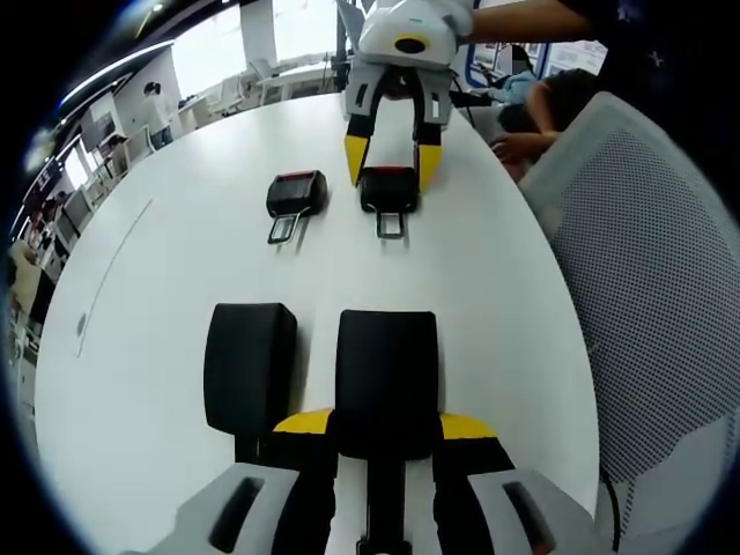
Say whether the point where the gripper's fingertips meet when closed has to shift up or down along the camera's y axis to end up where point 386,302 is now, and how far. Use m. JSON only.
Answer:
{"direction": "up", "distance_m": 0.054}

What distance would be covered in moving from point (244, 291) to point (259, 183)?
151 millimetres

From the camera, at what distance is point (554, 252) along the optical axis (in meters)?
0.21

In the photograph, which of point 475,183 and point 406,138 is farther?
point 406,138

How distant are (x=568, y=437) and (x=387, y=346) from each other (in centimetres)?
14.6

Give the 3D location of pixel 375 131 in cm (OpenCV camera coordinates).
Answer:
(-0.8, -24.2, 30.5)

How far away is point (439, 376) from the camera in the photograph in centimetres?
13.8

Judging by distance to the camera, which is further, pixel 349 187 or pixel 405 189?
pixel 349 187

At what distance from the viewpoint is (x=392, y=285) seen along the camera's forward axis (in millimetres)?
169

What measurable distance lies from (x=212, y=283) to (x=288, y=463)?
0.545 ft

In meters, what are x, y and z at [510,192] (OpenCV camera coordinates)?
(0.148, -0.117, 0.234)

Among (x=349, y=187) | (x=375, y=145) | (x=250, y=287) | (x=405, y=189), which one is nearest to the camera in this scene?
(x=250, y=287)

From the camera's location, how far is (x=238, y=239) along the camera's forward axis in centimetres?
19.2

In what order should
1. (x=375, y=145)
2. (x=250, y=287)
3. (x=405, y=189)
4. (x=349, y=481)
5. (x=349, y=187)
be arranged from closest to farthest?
(x=349, y=481), (x=250, y=287), (x=405, y=189), (x=349, y=187), (x=375, y=145)

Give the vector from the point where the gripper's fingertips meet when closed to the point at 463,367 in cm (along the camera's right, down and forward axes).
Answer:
(4.7, -1.4, 2.5)

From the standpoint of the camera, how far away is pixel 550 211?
0.708 ft

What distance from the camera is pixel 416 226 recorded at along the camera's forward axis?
19.9 cm

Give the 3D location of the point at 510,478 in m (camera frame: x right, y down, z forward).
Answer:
(0.038, 0.054, 0.050)

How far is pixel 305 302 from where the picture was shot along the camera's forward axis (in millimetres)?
162

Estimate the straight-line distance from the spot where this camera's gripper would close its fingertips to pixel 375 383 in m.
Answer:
0.02

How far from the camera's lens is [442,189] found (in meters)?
0.23

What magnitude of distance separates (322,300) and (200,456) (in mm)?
143

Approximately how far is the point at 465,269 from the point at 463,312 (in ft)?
0.12

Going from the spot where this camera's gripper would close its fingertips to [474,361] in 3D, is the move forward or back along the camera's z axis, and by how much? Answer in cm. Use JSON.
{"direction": "forward", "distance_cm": 2.6}

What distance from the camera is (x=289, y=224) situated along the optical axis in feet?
0.64

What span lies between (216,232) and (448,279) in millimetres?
218

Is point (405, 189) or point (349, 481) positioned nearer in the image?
point (349, 481)
